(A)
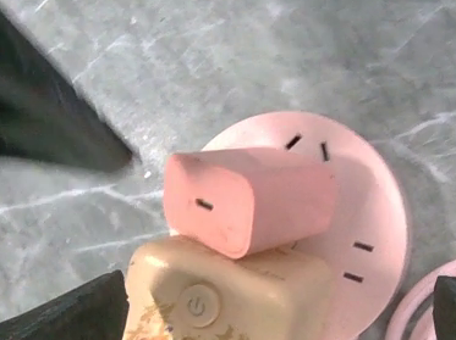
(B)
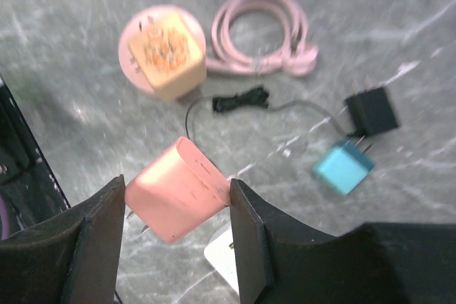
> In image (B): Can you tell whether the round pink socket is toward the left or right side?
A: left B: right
A
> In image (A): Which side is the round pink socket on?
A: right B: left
A
